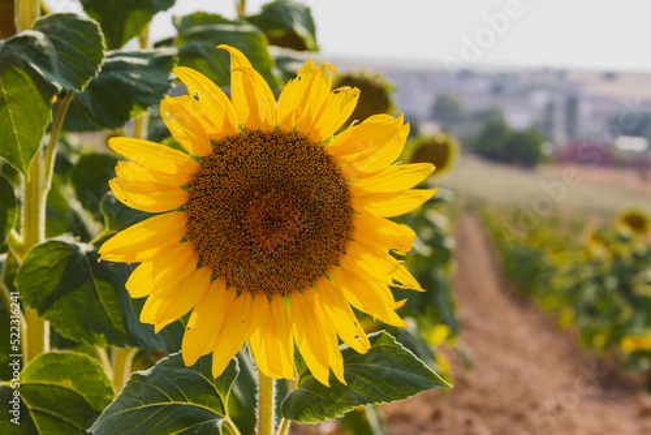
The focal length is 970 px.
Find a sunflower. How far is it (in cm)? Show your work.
Location: (268, 220)
Opposite edges: (190, 69), (341, 379)
Size in the image = √((341 - 190)² + (379 - 69)²) = 345 px
True size ≈ 25.5 cm
Distance from the camera = focal length × true size / size in the image = 970 × 25.5 / 345 = 71.7 cm
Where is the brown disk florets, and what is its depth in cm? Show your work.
Location: (268, 211)
Opposite edges: (201, 162), (336, 261)
Size in the image = √((336 - 201)² + (261 - 162)²) = 167 px
True size ≈ 12.5 cm
Distance from the camera = focal length × true size / size in the image = 970 × 12.5 / 167 = 72.6 cm
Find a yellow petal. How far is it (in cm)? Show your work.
Location: (310, 335)
Opposite edges: (298, 293), (324, 384)
Size in the image = √((324 - 298)² + (384 - 293)²) = 95 px
True size ≈ 7.1 cm
Distance from the camera = focal length × true size / size in the image = 970 × 7.1 / 95 = 72.5 cm
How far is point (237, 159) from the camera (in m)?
0.71
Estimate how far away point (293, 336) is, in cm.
73.4
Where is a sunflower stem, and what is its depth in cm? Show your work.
Location: (30, 240)
Opposite edges: (33, 357), (35, 154)
Size in the image = √((35 - 33)² + (357 - 154)²) = 203 px
True size ≈ 18.0 cm
Distance from the camera = focal length × true size / size in the image = 970 × 18.0 / 203 = 86.0 cm
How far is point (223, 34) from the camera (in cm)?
102.3
